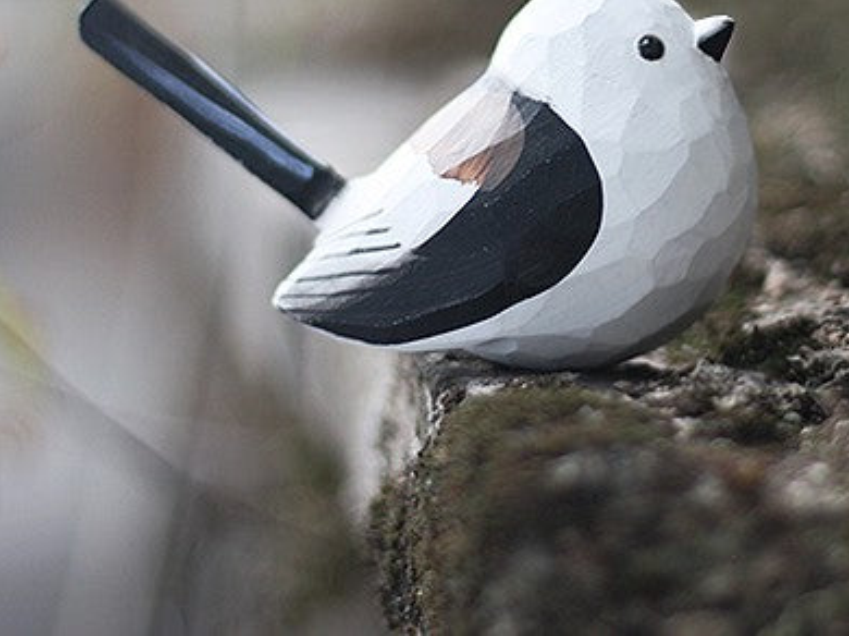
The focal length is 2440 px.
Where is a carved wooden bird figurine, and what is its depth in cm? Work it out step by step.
Pixel: (512, 184)
Edges: (88, 40), (754, 190)
Span in pixels = √((754 − 88)² + (190 − 40)²) = 683 px
Actual span ≈ 9.8 cm
Distance = focal length × actual span ÷ span in pixels = 2440 × 9.8 ÷ 683 = 35.0 cm
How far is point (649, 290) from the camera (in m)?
0.346
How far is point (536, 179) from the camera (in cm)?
34.5
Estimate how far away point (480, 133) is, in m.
0.354
